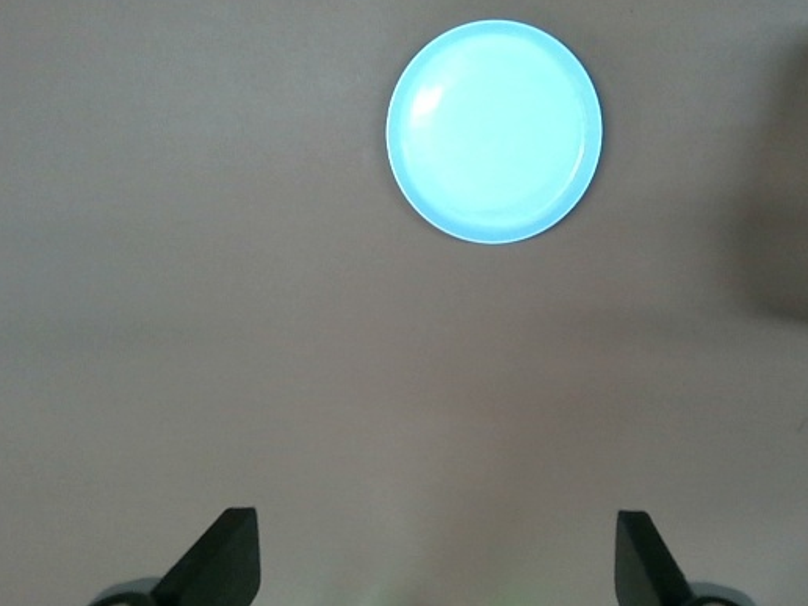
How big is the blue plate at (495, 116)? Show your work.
True size ≈ 18.6 cm
Opposite edges: (494, 21), (494, 243)
Apparent size = 243 - 21 = 222 px
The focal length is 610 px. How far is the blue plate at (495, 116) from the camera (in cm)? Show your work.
Distance = focal length × true size / apparent size = 610 × 18.6 / 222 = 51.1 cm
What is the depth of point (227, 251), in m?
0.585
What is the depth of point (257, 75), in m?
0.538
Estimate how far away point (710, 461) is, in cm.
61.5
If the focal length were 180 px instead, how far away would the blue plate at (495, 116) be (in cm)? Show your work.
Distance = focal length × true size / apparent size = 180 × 18.6 / 222 = 15.1 cm
